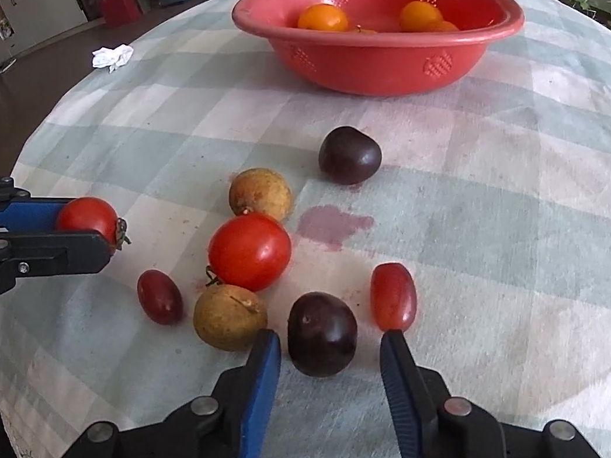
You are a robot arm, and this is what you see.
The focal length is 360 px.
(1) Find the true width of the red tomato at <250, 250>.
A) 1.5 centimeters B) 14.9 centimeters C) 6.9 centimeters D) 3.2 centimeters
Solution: D
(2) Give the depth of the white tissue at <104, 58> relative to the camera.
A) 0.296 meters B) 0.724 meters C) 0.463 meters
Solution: A
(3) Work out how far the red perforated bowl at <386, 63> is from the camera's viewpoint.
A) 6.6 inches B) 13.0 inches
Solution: A
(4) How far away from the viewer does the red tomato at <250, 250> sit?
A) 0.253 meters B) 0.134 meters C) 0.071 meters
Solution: B
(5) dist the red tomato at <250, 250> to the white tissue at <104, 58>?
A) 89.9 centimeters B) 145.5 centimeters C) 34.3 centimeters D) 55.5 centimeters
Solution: C
